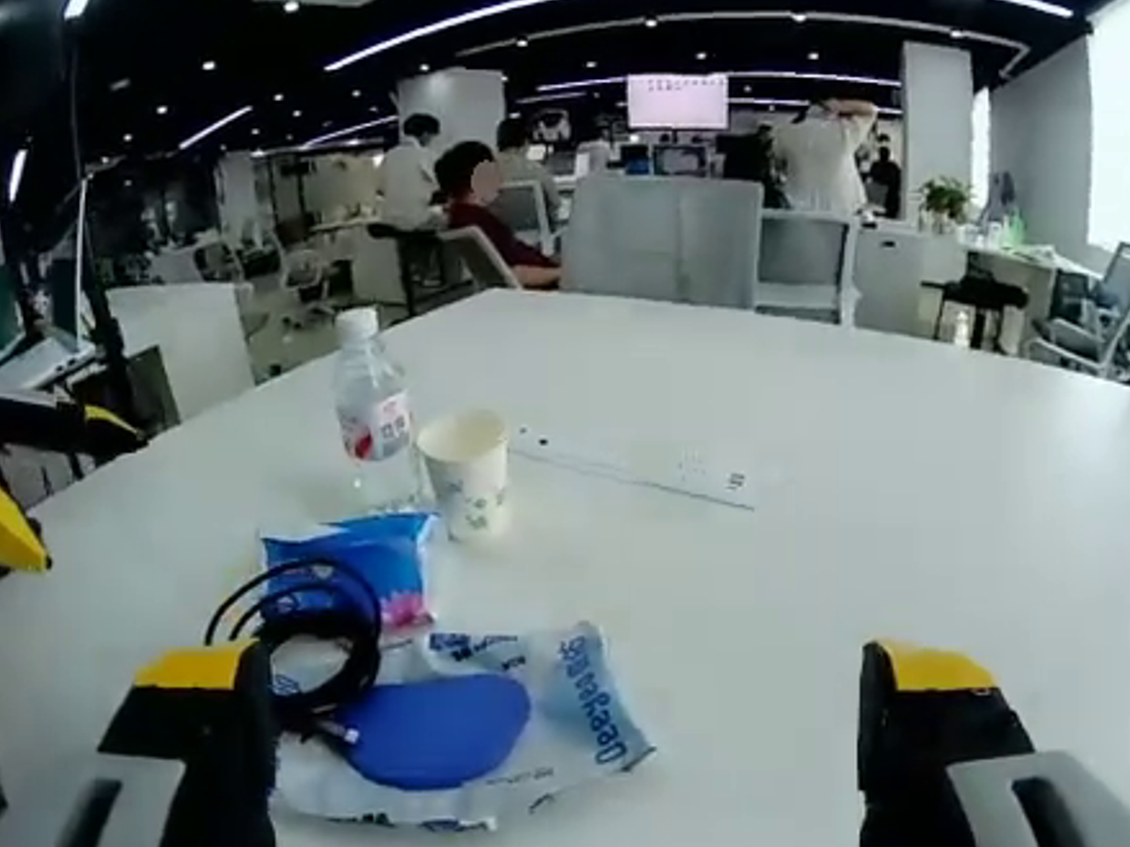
If you walked around to the far side and faced the camera, would the paper cup be on your right or left relative to the white power strip?
Answer:
right
Does moving the bottle @ (371,400) a short way to the left in the image take it farther from the white power strip?
Answer:
yes
Pushing it away from the image centre, which direction does the bottle @ (371,400) go: right or left?
Answer:
left
